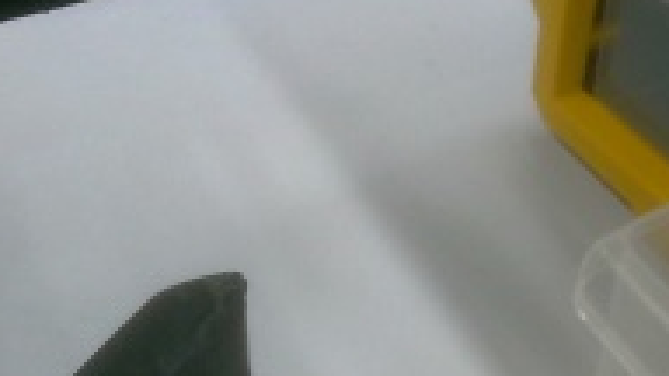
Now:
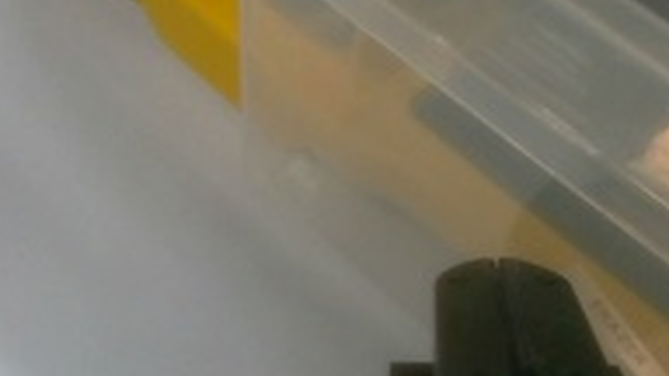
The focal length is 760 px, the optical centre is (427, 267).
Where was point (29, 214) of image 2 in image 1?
[558, 337]
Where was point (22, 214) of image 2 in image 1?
[554, 337]
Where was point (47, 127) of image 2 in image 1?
[565, 280]
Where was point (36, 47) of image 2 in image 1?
[555, 224]
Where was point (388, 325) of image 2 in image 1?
out of view
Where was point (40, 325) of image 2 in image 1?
out of view
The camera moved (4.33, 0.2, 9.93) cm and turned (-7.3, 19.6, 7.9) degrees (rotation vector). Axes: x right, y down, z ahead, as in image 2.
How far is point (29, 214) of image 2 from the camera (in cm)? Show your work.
In image 1: (558, 337)
Lens distortion: small
Without the rotation = (558, 337) rotated by (7.3, -19.6, -7.9) degrees = (298, 239)
Shift in x = 298 − 29 = 269 px
Pixels from centre = 298 − 427 = -129 px
Depth = (focal length × move right − pixels from centre × move ahead) / shift = (760 × 4.33 − (-129) × 9.93) / 269 = (3290.8 − (-1280.97)) / 269 = 4571.77 / 269 = 17.0 cm
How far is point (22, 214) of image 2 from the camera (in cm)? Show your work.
In image 1: (554, 337)
Lens distortion: small
Without the rotation = (554, 337) rotated by (7.3, -19.6, -7.9) degrees = (294, 239)
Shift in x = 294 − 22 = 272 px
Pixels from centre = 294 − 427 = -133 px
Depth = (focal length × move right − pixels from centre × move ahead) / shift = (760 × 4.33 − (-133) × 9.93) / 272 = (3290.8 − (-1320.69)) / 272 = 4611.49 / 272 = 17.0 cm
